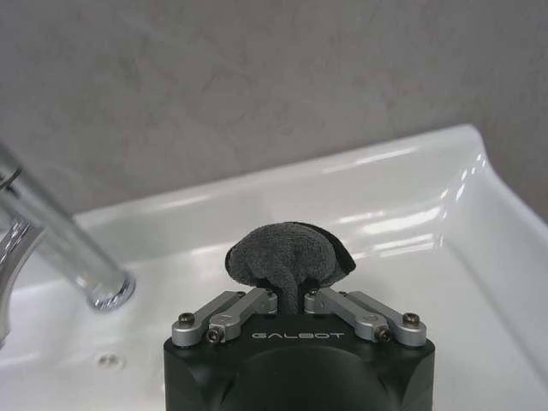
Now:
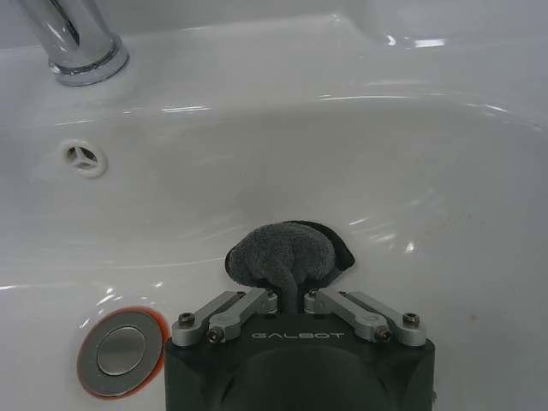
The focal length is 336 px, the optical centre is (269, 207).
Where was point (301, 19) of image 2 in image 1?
hidden
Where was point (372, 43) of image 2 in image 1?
hidden
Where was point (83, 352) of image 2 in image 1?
out of view
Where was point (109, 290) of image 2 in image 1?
out of view
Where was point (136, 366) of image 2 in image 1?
out of view
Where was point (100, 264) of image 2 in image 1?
out of view
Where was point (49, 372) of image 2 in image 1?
out of view
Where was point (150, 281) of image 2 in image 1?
out of view
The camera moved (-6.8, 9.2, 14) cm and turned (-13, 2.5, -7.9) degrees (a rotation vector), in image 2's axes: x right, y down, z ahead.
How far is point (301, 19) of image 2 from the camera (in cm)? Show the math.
In image 1: hidden, so can't triangulate
Estimated depth ≈ 21.6 cm
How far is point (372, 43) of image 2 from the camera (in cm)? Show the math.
In image 1: hidden, so can't triangulate
Estimated depth ≈ 19.7 cm
